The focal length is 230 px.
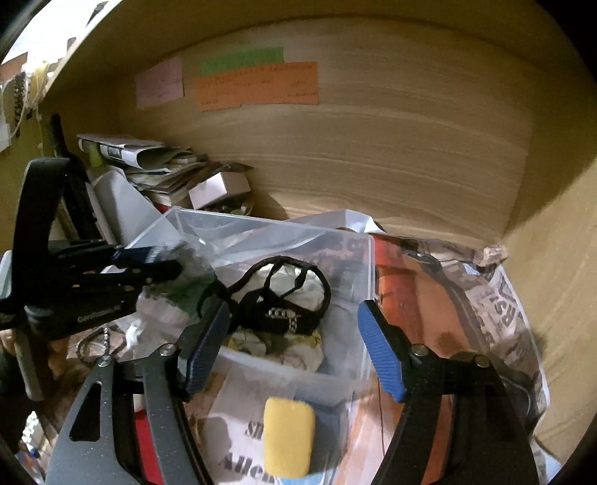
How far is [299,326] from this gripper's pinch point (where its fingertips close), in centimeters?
7.3

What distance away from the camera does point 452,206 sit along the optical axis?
0.274 m

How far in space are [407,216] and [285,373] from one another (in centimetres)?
28.7

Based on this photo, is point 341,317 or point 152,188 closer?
point 341,317

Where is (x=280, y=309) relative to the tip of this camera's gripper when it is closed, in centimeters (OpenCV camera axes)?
(-1.1, 1.4, 5.1)

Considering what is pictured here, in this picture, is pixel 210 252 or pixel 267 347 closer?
pixel 267 347

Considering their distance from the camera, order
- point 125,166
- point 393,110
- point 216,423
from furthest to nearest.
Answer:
1. point 125,166
2. point 393,110
3. point 216,423

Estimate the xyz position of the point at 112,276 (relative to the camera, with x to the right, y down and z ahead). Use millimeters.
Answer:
(-125, 21, 122)

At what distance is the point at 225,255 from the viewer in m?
0.314

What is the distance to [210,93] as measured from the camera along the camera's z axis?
29.7 cm

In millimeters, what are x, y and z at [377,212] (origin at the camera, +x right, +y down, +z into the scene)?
(128, -53, 329)

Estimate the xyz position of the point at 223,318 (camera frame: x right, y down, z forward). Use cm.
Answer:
(-3.3, 3.4, 10.2)

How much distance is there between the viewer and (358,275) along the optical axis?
0.281m

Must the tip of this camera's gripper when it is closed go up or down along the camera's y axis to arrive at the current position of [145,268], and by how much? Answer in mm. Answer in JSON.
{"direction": "up", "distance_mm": 19}

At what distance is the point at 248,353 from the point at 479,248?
0.366 metres

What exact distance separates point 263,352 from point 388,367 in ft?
0.451

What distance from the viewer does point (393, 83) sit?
0.213 meters

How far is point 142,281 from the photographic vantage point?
0.146 metres

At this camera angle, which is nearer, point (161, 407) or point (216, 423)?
point (161, 407)

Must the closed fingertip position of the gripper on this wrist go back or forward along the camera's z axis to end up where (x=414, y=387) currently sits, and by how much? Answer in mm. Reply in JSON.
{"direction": "back", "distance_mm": 74}

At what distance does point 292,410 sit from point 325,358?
7.8 cm

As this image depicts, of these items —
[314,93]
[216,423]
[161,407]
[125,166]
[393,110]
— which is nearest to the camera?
[161,407]

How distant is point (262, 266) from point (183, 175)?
0.200 metres

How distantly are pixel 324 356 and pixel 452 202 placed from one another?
27.3 centimetres

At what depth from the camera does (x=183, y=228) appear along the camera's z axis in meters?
0.302

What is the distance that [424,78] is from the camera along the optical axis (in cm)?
19.2

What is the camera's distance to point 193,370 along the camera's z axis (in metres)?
0.065
